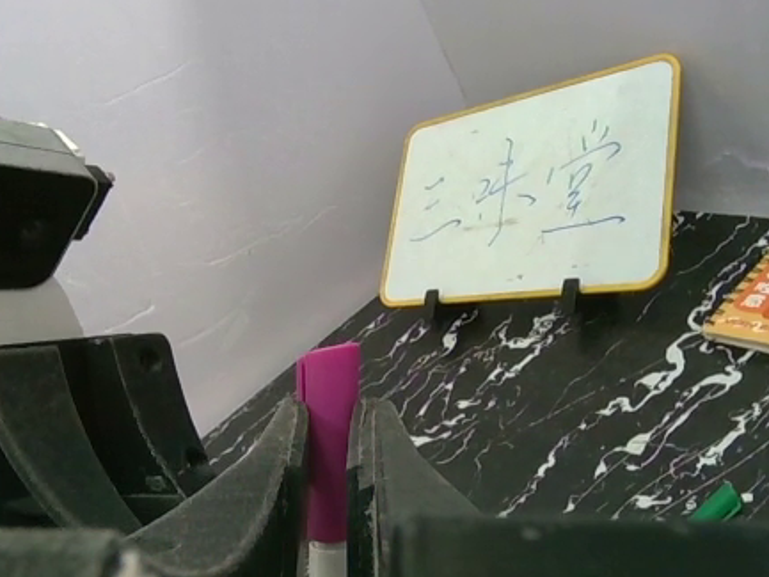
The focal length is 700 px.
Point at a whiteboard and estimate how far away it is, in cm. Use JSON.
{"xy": [530, 192], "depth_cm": 64.2}
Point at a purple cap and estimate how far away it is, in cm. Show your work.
Position in the image: (329, 370)
Edge pixels: (328, 348), (328, 542)
Size in the image = 542 − 348 = 194 px
Real size ≈ 4.1 cm
Distance = focal length × real size ÷ size in the image = 700 × 4.1 ÷ 194 = 14.8 cm
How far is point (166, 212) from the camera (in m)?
0.72
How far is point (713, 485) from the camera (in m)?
0.40
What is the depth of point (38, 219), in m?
0.18
